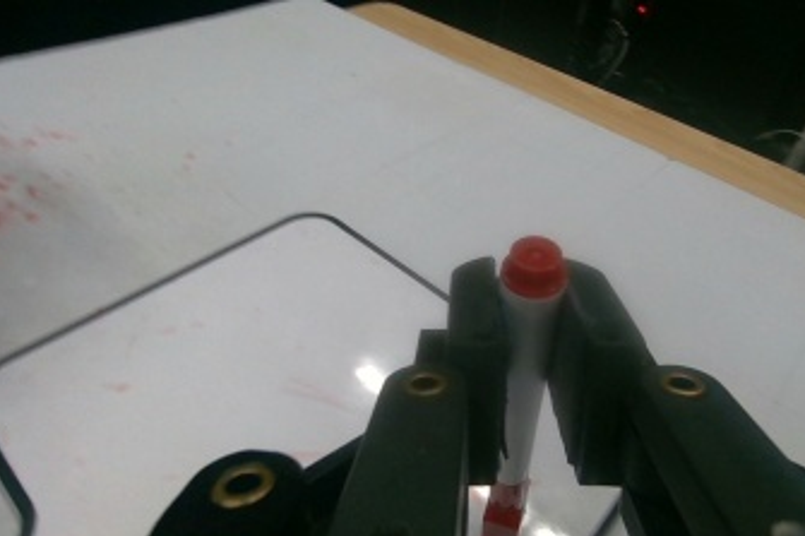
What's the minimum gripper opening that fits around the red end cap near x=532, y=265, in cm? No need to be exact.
1 centimeter
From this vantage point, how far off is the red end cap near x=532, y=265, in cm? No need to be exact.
9 centimeters
